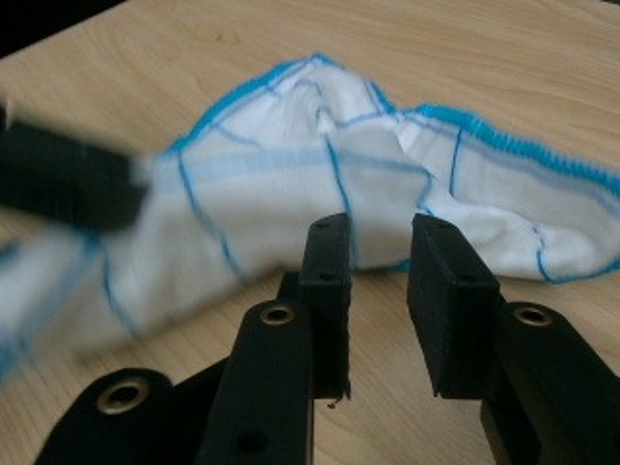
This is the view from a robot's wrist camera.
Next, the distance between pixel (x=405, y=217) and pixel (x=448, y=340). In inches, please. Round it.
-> 4 inches
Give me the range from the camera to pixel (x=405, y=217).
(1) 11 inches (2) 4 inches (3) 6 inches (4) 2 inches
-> (3)
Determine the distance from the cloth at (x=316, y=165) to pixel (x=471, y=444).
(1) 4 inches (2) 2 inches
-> (1)
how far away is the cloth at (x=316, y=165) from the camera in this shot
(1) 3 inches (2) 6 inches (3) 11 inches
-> (2)
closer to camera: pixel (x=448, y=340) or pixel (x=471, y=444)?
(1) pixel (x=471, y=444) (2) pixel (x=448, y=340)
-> (2)
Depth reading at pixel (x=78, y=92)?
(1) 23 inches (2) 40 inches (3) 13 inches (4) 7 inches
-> (3)
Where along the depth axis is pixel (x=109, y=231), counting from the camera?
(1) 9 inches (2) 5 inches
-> (2)
